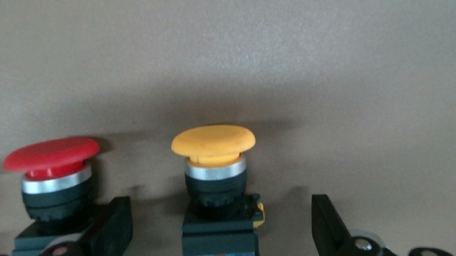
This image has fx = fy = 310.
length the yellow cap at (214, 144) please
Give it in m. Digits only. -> 0.038
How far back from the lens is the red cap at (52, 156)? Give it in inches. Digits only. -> 5.5
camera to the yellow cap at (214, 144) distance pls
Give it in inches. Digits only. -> 5.5
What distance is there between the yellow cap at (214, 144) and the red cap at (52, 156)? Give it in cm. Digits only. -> 7.4
